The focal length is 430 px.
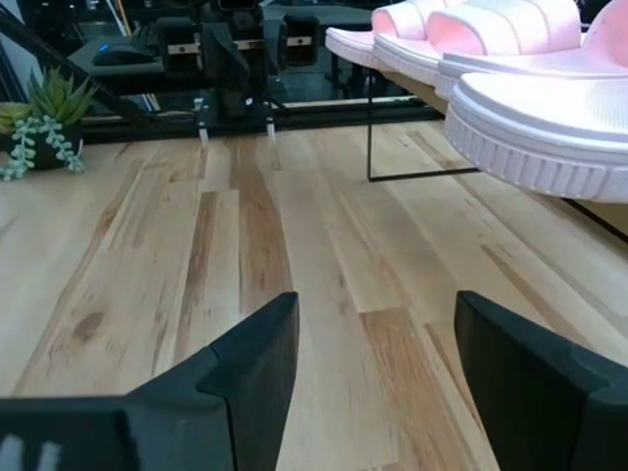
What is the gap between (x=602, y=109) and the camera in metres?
0.152

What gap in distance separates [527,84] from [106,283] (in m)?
0.343

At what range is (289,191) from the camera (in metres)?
0.507

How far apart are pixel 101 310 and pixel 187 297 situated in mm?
64

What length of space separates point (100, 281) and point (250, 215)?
157mm

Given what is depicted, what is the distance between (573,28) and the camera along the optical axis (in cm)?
28.2

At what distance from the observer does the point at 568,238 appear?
0.393m

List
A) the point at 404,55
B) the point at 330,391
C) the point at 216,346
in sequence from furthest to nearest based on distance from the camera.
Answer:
the point at 404,55 → the point at 330,391 → the point at 216,346

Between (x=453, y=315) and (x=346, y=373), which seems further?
(x=453, y=315)

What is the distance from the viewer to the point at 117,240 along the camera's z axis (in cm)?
42.7

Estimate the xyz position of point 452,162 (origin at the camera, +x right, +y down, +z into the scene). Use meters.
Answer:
(0.190, -0.100, 0.567)

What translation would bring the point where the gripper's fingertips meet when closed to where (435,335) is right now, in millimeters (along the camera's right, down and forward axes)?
(67, 52, 184)

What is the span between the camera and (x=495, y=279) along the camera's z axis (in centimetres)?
34.4

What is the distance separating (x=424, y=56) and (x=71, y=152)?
1.620ft

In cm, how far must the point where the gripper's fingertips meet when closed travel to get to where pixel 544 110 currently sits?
8.8

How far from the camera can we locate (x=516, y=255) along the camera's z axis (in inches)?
14.61

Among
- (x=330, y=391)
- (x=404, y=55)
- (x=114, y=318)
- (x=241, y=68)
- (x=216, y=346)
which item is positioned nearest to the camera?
(x=216, y=346)

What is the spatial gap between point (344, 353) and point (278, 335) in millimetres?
213

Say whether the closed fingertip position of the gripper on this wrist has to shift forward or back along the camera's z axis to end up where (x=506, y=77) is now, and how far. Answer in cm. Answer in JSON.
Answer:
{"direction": "forward", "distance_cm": 6.5}

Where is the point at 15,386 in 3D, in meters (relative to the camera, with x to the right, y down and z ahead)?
(-0.186, 0.094, 0.275)

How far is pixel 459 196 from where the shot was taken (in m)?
0.480

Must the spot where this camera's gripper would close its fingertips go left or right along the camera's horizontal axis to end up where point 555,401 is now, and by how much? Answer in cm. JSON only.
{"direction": "right", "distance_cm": 1.9}

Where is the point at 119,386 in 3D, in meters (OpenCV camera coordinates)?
(-0.120, 0.094, 0.271)

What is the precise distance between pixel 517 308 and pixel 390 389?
12.8 centimetres

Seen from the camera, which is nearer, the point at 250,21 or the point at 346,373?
the point at 346,373

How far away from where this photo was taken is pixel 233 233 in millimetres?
427

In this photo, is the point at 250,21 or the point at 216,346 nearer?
the point at 216,346
